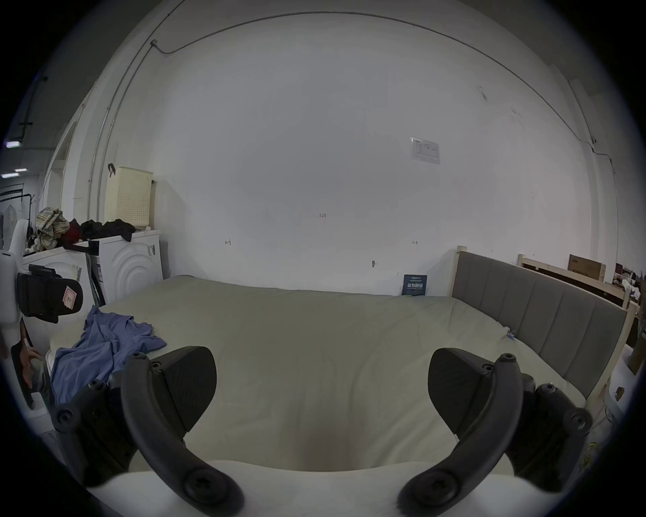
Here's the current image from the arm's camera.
How far is the spot at pixel (360, 403) located from the spot at pixel (393, 182) (centimeters)?
=> 116.5 cm
The spot at pixel (301, 125) vs the spot at pixel (360, 403): is the first one nearer the camera?
=> no
Report the point-to-point distance between the spot at pixel (328, 362) and the spot at pixel (222, 179). Report lengths in centimeters.
=> 129.0 cm
State how much farther from the camera the spot at pixel (393, 182) is than the spot at pixel (328, 362). Report lengths in centimeters.
=> 57.7 cm
